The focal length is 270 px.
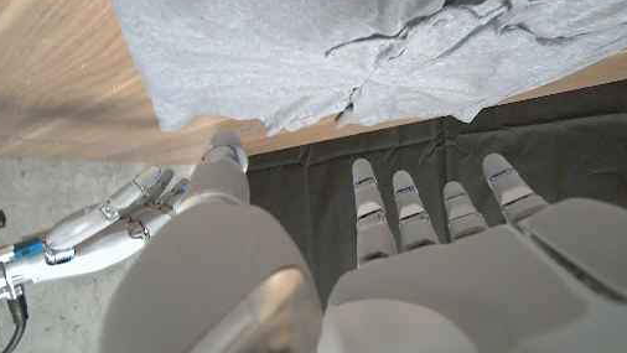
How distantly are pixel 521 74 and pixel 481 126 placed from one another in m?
0.257

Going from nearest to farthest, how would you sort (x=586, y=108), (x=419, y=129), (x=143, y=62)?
(x=143, y=62)
(x=586, y=108)
(x=419, y=129)

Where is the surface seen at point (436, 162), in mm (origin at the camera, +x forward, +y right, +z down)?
(631, 297, -29)

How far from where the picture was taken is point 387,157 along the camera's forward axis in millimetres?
703

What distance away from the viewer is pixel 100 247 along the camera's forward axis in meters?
0.352

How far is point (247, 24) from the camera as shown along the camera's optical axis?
236mm

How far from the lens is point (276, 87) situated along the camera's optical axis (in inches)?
14.33

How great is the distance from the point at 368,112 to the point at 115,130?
18.36 inches

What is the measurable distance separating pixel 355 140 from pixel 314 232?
0.899 feet

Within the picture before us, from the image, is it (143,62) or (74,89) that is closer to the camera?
(143,62)

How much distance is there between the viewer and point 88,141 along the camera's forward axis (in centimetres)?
62.0

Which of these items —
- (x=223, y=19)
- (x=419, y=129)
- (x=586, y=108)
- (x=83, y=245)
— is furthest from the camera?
(x=419, y=129)

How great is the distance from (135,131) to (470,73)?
58.8 centimetres

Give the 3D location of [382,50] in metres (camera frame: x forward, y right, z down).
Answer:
(0.276, 0.071, -0.118)

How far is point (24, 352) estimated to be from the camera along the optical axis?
680 mm

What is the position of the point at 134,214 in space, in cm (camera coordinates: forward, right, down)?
(37.5, -22.6, 4.6)

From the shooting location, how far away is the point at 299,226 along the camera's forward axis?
0.845m

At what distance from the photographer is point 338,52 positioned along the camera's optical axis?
28.7 cm

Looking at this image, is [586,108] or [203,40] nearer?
[203,40]

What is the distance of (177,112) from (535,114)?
2.139ft

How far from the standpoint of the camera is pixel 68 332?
0.745 meters

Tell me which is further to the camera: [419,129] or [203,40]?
[419,129]

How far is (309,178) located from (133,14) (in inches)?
25.00
